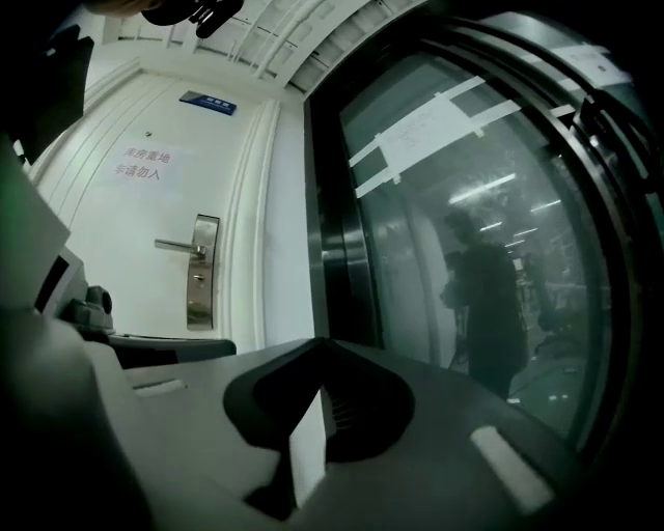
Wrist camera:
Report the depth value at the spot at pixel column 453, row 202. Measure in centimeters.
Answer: 33.8 centimeters from the camera.
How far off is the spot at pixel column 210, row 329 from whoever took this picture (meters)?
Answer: Depth: 0.342 meters.
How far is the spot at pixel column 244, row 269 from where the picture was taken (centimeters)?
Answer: 41.3 centimeters from the camera.
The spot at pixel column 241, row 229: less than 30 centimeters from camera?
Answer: no
